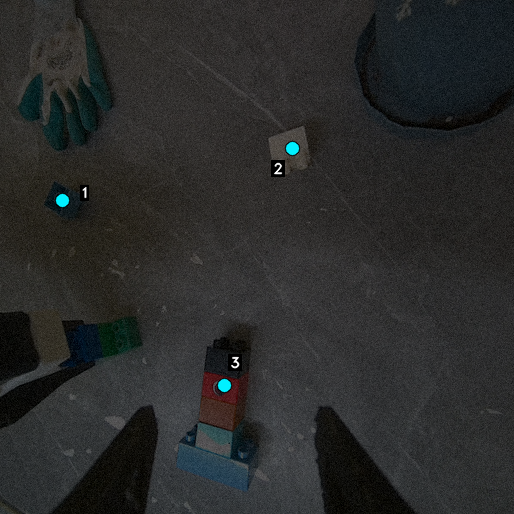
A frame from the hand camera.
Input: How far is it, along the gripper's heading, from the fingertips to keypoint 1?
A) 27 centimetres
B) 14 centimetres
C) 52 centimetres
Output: A
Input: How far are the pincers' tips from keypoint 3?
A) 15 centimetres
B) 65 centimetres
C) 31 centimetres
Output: A
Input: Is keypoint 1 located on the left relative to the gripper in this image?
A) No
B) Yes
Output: B
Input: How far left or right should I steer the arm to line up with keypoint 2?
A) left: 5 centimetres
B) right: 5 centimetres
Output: B
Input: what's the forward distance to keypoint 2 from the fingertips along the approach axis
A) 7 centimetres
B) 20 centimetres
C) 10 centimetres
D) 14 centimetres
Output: B
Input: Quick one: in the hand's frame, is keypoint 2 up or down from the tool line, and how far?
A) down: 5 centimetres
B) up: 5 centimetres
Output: B
